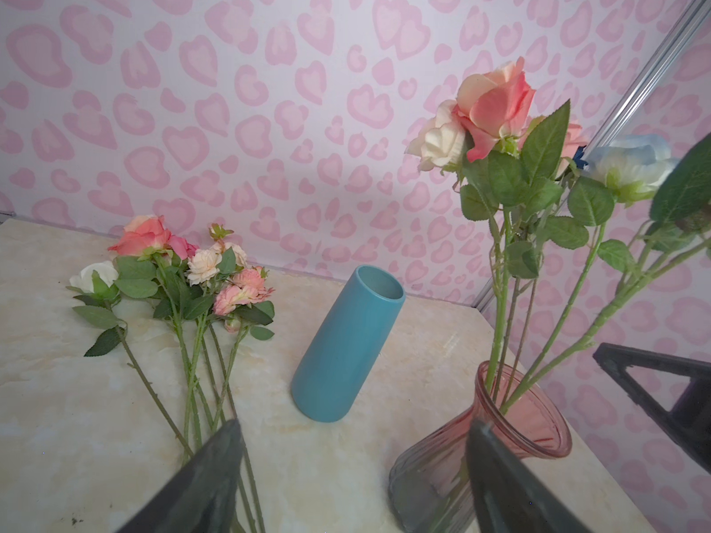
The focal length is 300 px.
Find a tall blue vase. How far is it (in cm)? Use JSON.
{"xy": [337, 361], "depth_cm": 38.2}
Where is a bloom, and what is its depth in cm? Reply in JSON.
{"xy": [82, 282], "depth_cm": 41.5}
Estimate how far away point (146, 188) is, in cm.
55.6
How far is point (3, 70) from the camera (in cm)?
42.3
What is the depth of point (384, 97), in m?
0.59
